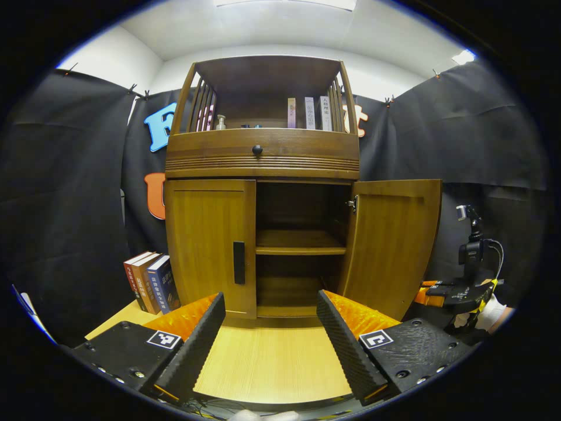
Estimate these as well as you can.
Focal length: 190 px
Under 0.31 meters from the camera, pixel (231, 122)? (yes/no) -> No.
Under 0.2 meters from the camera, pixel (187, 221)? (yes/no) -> No.
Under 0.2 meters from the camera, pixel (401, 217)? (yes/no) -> No.
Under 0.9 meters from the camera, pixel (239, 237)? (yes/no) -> Yes.
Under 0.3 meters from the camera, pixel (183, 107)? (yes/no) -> No.
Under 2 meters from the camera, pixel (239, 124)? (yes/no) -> Yes.
